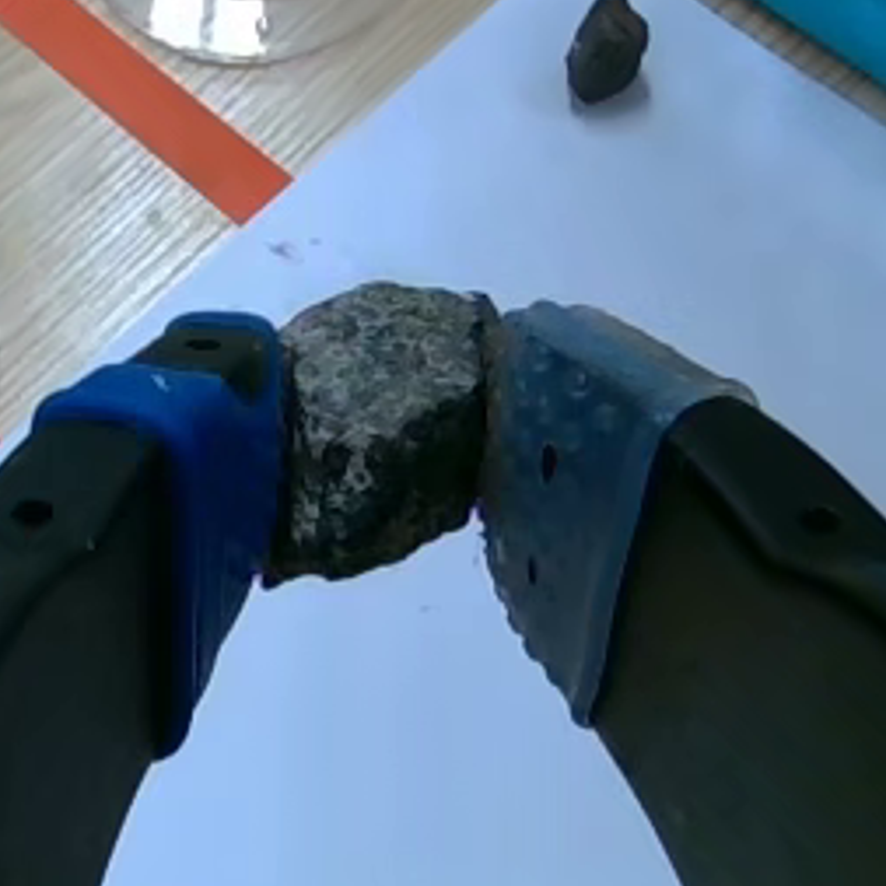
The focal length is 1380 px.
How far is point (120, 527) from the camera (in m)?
0.102
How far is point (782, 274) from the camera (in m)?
0.339
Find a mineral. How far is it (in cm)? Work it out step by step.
Position in the image: (372, 397)
Edges: (291, 430), (483, 439)
Size in pixels = √((483 − 291)² + (439 − 430)²) = 192 px
Real size ≈ 1.9 cm
Depth = focal length × real size ÷ size in pixels = 1380 × 1.9 ÷ 192 = 13.7 cm
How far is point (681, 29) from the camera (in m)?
0.372
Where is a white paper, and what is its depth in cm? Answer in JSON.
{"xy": [428, 859], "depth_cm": 28.6}
